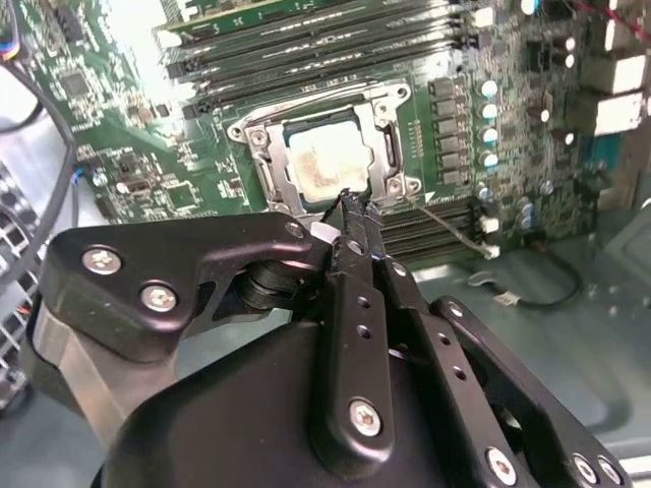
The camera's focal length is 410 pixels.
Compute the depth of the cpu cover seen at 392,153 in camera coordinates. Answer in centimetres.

around 23.1 centimeters

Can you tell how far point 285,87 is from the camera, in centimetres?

around 21.4 centimeters

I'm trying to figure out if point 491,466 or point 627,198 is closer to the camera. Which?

point 491,466

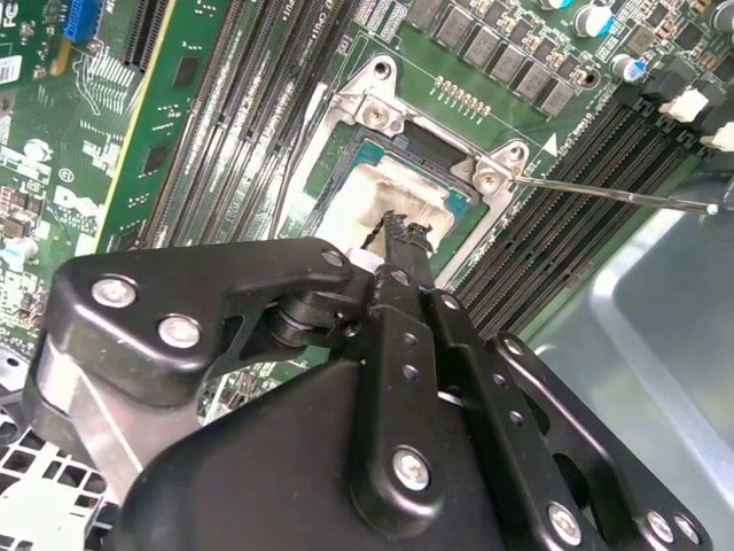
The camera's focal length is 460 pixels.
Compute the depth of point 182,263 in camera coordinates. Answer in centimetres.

around 8.3 centimeters

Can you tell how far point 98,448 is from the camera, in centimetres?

around 6.4 centimeters

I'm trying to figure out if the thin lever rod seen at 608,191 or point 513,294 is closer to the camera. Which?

the thin lever rod seen at 608,191

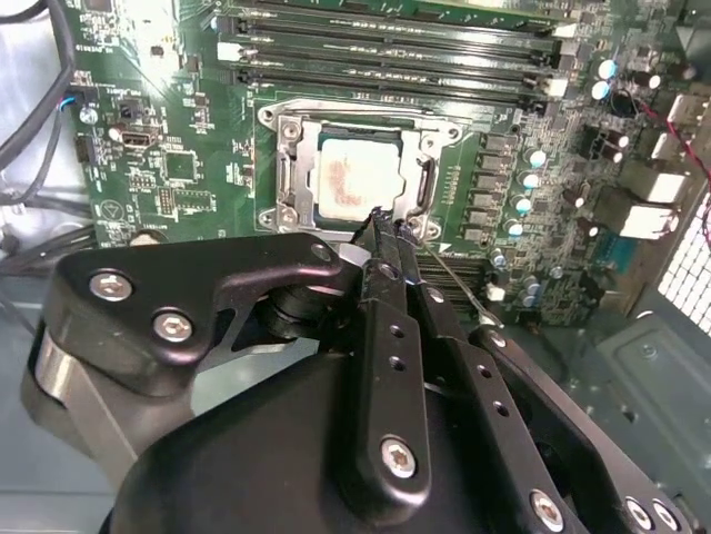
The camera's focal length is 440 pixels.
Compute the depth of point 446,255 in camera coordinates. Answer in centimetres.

around 26.1 centimeters

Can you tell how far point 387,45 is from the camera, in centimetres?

around 20.1 centimeters

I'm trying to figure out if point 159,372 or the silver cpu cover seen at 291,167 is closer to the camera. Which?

point 159,372

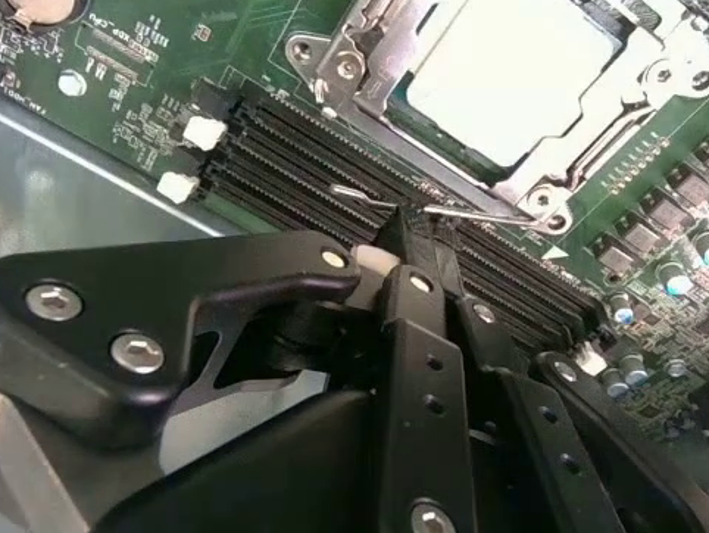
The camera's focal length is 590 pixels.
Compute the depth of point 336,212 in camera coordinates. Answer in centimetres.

around 18.8 centimeters

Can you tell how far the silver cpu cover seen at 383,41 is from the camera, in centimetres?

around 15.1 centimeters

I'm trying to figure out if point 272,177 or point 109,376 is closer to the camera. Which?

point 109,376

